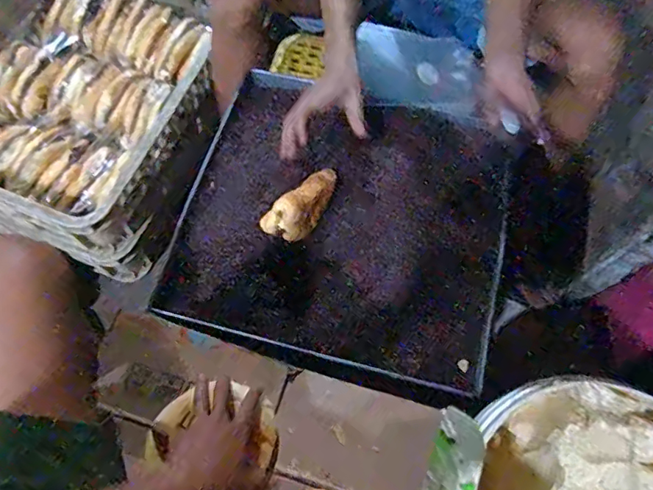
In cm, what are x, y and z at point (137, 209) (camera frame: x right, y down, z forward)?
(-33.5, -6.3, 89.3)

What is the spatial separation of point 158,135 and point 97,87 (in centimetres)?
22.7

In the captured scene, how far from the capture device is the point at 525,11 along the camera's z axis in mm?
812

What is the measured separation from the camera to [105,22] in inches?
40.37

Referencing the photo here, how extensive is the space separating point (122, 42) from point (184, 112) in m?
0.257

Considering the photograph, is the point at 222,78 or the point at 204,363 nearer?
the point at 204,363

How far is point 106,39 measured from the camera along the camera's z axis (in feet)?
3.327

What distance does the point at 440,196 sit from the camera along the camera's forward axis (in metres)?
0.782

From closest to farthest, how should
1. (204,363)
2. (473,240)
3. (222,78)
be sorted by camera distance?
(204,363)
(473,240)
(222,78)

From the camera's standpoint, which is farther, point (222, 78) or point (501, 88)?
point (222, 78)

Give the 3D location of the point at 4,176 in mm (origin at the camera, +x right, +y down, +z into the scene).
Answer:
(-558, -119, 875)

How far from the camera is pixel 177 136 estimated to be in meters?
0.915

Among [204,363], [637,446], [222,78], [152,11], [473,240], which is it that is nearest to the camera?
[637,446]

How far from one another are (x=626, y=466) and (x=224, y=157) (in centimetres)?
64.5

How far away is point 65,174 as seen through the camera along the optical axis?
2.894 ft

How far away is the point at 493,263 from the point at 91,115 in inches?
29.94

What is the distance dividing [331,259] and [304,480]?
0.948 feet

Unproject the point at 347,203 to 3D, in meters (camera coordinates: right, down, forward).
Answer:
(0.031, -0.062, 0.753)

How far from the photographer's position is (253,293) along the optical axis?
0.703 meters

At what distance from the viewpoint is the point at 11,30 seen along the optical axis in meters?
0.968

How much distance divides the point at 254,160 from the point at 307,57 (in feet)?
1.084

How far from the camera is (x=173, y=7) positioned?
104.7cm
